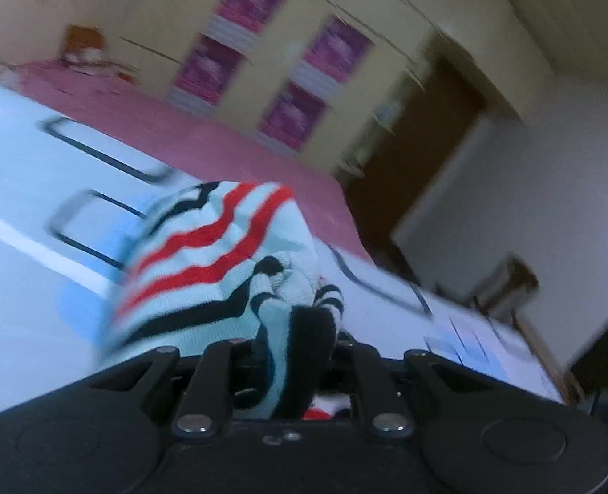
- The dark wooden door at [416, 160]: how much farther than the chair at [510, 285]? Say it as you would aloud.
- one hundred three centimetres
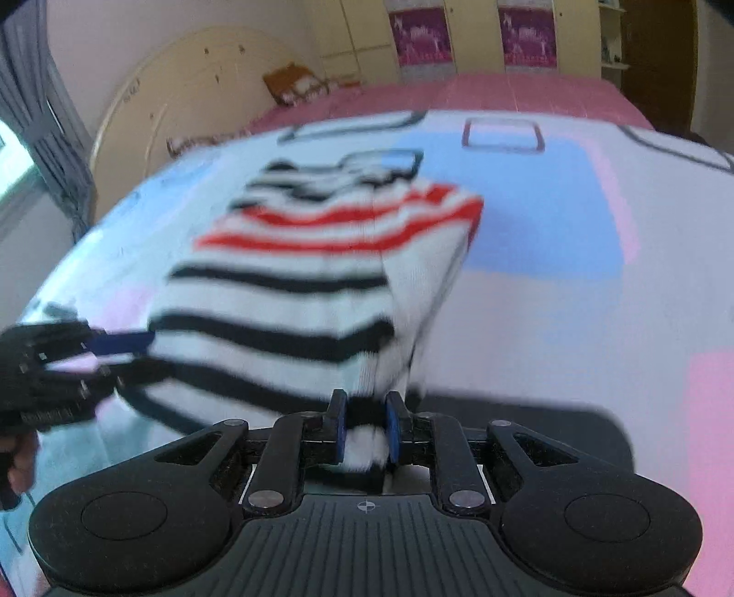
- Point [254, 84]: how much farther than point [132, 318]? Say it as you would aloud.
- one hundred fifteen centimetres
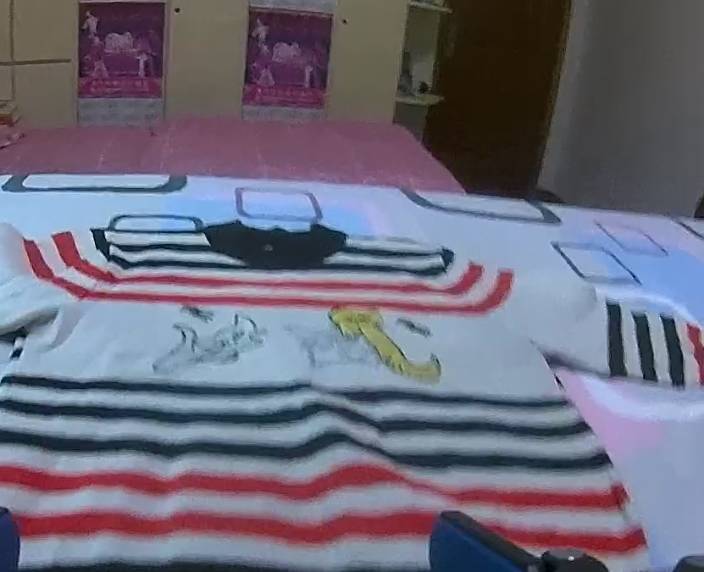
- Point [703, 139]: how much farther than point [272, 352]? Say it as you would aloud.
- two hundred seven centimetres
